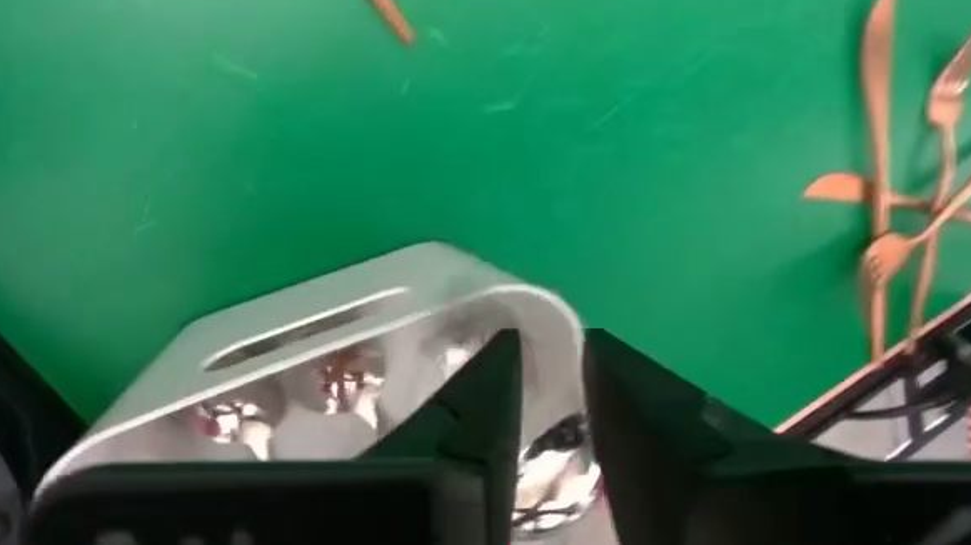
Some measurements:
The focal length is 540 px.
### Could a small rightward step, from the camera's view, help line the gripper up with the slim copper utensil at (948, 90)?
yes

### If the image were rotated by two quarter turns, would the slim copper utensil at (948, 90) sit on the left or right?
left

